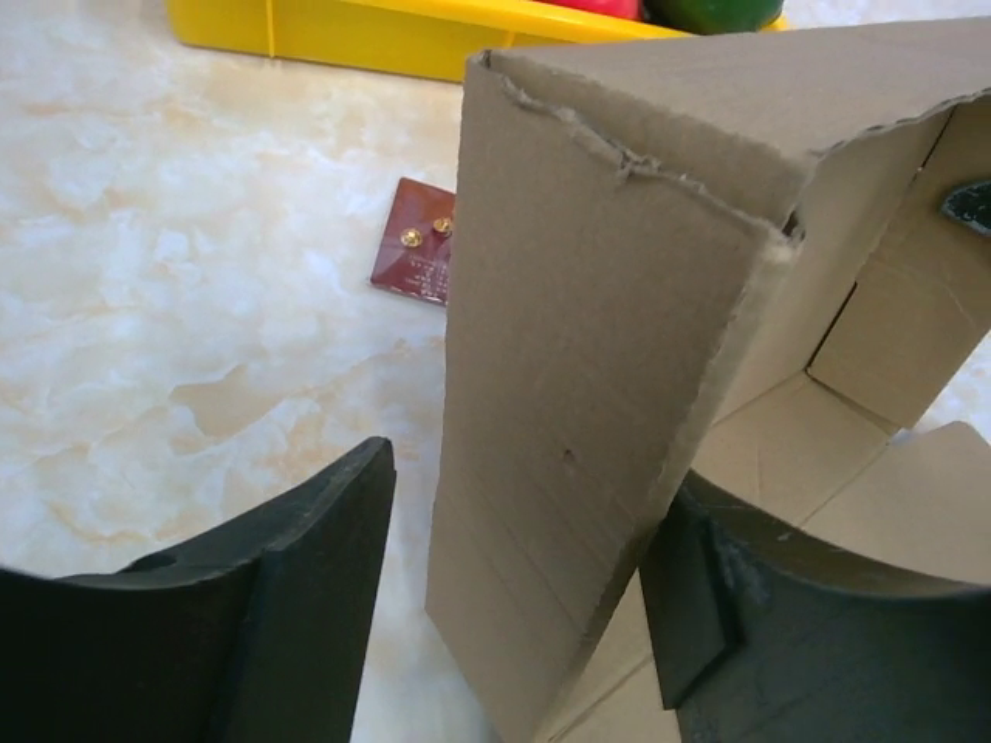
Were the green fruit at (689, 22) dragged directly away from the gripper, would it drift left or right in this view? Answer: right
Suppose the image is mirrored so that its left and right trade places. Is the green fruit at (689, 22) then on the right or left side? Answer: left
